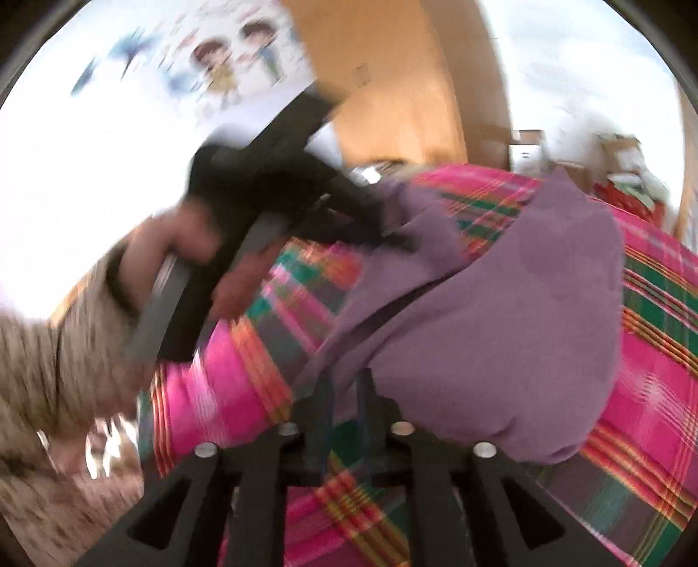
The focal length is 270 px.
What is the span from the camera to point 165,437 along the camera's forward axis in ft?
0.70

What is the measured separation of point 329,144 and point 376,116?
453 millimetres

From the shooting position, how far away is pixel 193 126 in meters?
0.94

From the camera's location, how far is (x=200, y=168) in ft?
0.34

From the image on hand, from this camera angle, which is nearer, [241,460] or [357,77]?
[241,460]

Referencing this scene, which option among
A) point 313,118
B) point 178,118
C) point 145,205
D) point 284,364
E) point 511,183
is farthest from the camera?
point 145,205

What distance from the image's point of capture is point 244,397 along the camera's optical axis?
0.757ft

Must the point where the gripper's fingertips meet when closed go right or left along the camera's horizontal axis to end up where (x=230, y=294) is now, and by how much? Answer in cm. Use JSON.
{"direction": "left", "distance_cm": 6.5}

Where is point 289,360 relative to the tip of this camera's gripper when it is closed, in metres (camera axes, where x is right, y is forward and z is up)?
(-0.056, 0.122, -0.015)

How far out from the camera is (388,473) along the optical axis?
6.3cm

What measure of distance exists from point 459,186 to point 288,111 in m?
0.40

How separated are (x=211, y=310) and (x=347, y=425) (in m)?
0.12

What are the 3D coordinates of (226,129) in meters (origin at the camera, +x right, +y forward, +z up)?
(-0.611, 1.040, 0.899)

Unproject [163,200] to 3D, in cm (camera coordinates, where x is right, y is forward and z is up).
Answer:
(-92.9, 104.7, 53.5)

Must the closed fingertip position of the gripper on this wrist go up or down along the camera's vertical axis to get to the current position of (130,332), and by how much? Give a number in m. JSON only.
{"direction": "up", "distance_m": 0.023}

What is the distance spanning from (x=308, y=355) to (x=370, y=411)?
0.17 metres

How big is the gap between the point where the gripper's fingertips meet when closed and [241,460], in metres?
0.07

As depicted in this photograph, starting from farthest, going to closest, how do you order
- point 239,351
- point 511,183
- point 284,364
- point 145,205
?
point 145,205, point 511,183, point 239,351, point 284,364

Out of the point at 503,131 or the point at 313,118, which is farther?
the point at 503,131

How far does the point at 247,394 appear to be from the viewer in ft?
0.77

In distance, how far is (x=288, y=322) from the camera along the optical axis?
292 millimetres

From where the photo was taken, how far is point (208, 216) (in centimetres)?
12.2

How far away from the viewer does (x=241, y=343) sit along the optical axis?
0.956 ft

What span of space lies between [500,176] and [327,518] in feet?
1.91

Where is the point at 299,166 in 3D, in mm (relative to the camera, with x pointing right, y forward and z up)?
(-24, 123, 72)

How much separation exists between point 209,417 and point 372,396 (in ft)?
0.67

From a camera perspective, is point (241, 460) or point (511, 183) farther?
point (511, 183)
